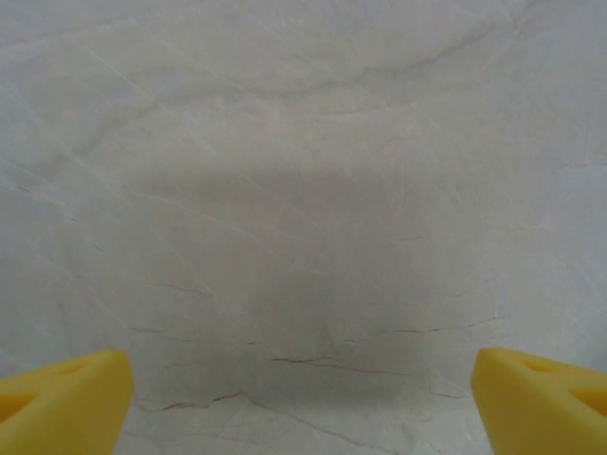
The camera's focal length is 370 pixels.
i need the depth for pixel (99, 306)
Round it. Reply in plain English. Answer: Pixel (99, 306) appears at a camera distance of 14 centimeters.
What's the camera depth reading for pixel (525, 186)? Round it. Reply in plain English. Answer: Pixel (525, 186) lies at roughly 15 centimeters from the camera.
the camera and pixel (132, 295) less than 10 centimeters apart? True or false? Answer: false
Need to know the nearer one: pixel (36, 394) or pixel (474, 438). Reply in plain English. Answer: Of pixel (36, 394) and pixel (474, 438), nearest the camera position is pixel (36, 394).
